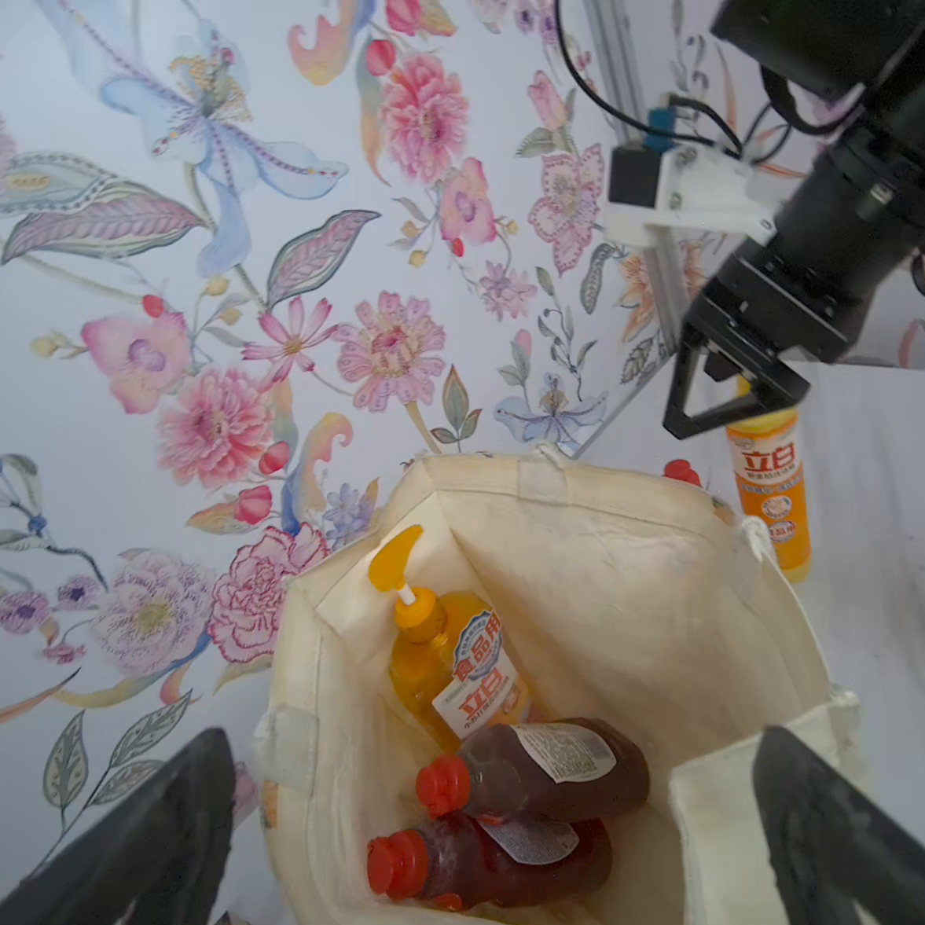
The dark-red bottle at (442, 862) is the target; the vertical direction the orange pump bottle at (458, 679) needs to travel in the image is down.
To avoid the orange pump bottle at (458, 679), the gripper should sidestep right.
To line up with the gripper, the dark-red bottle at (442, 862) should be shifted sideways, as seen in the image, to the right.
